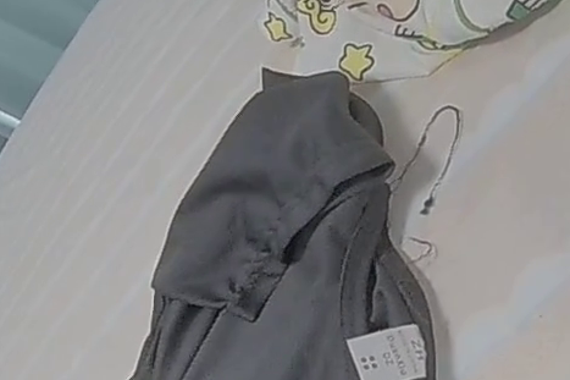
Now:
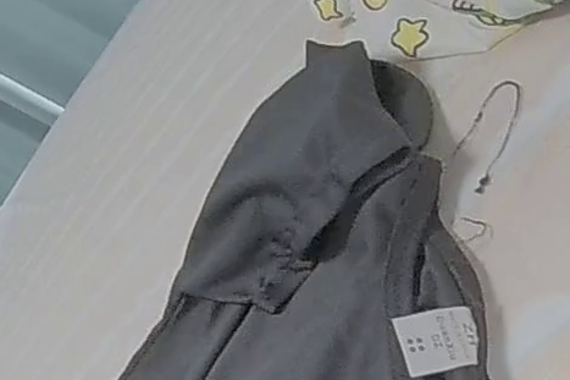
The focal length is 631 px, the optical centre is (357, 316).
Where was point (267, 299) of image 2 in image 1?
[241, 304]
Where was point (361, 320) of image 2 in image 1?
[319, 338]
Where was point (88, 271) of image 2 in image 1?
[57, 289]
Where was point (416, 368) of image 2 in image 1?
out of view
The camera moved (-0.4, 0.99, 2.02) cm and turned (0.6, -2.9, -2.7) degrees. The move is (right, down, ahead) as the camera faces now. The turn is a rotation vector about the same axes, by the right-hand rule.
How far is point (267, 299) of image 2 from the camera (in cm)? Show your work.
In image 1: (241, 304)
Lens distortion: small
Without the rotation = (241, 304) rotated by (-0.6, 2.9, 2.7) degrees = (274, 306)
Shift in x = 274 - 267 = 7 px, too small to triangulate
Depth ≈ 30.7 cm
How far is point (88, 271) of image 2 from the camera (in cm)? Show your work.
In image 1: (57, 289)
Lens distortion: too large to triangulate
Depth ≈ 60.6 cm
